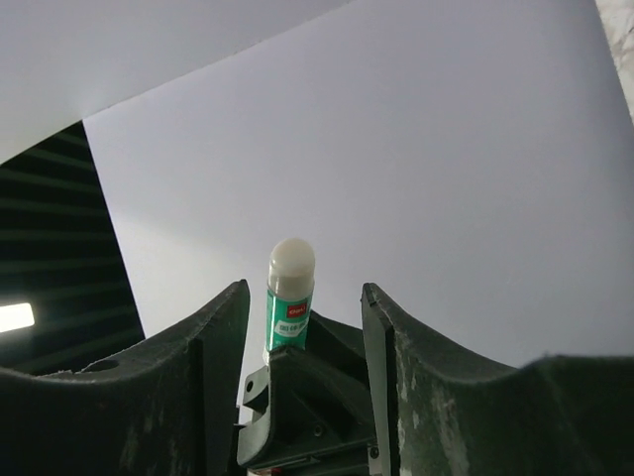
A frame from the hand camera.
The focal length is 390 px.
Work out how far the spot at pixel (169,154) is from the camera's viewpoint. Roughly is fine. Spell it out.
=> Seven hundred sixty-three millimetres.
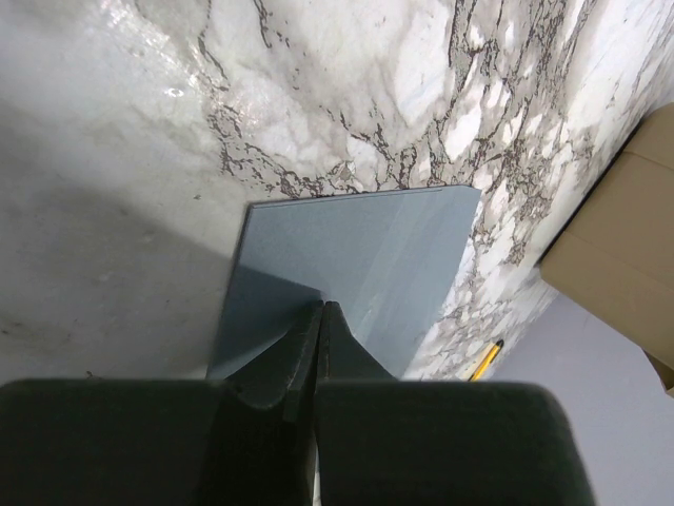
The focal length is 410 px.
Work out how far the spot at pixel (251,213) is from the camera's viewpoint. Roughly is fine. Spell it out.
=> One hundred millimetres.
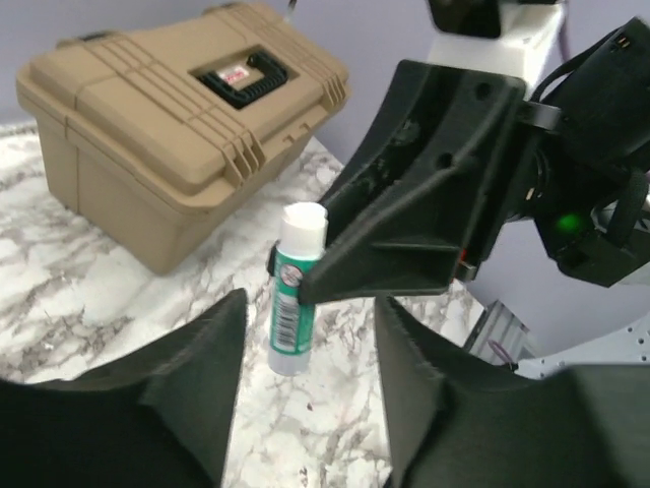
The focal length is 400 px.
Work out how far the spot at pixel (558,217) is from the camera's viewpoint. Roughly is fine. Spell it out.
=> Two hundred sixty-one millimetres.
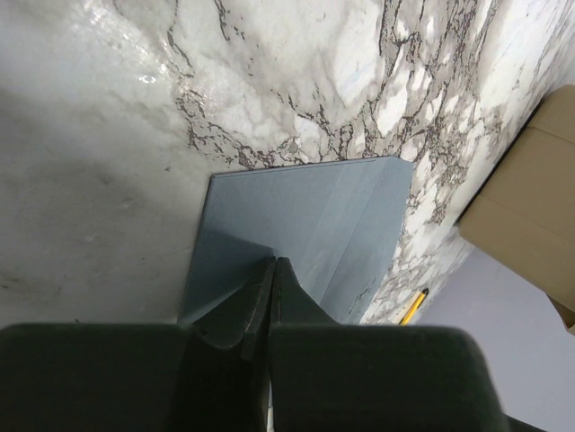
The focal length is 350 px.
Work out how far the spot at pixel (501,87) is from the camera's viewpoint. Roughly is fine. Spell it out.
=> Two hundred fifty-four millimetres.
